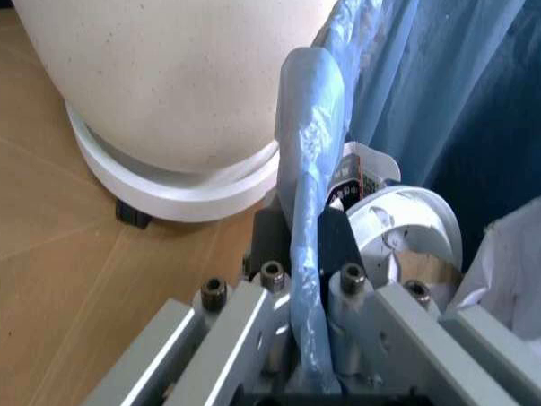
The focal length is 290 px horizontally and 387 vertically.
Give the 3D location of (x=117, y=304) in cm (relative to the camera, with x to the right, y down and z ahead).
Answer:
(-24.1, 11.9, 45.6)

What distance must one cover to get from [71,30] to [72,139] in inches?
13.92

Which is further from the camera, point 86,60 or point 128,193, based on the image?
point 128,193

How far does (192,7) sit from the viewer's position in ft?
0.778

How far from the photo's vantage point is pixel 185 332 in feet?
0.257

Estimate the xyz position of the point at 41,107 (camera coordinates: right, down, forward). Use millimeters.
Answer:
(-442, -138, 559)

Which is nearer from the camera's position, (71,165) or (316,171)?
(316,171)

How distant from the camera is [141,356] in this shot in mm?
69

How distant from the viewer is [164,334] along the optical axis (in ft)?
0.245

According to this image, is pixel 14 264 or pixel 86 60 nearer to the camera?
pixel 86 60

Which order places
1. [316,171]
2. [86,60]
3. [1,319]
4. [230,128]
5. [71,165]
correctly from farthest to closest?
[71,165] → [1,319] → [230,128] → [86,60] → [316,171]

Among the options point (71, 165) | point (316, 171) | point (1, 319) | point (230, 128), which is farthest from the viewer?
point (71, 165)

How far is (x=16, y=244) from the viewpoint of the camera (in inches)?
18.04

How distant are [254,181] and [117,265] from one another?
0.248 m

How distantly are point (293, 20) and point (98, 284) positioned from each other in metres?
0.416

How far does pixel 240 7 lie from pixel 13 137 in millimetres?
520

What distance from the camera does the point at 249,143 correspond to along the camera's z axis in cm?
37.6

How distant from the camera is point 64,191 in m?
0.507

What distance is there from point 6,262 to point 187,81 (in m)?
0.397

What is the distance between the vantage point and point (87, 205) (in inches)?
19.89

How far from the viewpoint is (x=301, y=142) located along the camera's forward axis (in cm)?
11.0

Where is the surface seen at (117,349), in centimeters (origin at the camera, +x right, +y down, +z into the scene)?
(-22.7, 16.4, 43.2)

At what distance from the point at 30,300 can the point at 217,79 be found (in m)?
0.394
